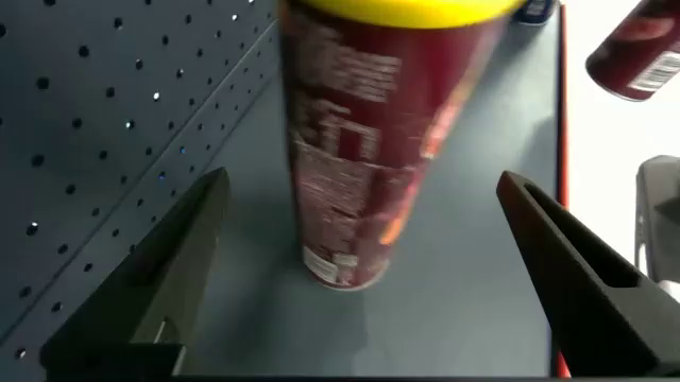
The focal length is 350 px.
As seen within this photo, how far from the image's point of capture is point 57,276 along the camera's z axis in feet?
0.62

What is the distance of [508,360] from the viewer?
0.22 metres

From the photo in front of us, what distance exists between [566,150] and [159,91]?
0.34 meters

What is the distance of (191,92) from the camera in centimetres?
25.1

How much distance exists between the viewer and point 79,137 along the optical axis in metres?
0.18

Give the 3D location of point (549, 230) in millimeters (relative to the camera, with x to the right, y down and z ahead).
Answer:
(57, 8, 95)

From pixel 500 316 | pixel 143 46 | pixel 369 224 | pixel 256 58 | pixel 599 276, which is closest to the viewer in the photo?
pixel 599 276

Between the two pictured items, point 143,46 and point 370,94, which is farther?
point 143,46

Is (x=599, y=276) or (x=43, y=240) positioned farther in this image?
(x=43, y=240)

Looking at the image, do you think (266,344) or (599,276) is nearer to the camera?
(599,276)

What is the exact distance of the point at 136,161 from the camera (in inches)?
8.66

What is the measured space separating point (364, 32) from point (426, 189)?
0.713 ft

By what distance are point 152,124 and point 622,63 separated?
0.37m

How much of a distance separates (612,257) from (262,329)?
0.639 feet

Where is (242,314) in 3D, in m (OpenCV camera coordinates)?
(-0.064, 0.075, 0.230)

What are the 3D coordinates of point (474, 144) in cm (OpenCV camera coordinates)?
(12.2, -5.0, 31.6)

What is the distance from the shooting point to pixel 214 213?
110mm

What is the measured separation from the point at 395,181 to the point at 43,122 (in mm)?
162

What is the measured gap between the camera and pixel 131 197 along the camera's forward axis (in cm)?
22.5

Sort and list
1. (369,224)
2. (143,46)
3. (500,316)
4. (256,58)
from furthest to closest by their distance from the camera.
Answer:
(256,58), (500,316), (143,46), (369,224)

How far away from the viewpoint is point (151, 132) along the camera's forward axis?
0.22m

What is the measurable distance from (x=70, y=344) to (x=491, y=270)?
0.800ft

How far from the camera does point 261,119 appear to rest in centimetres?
32.8
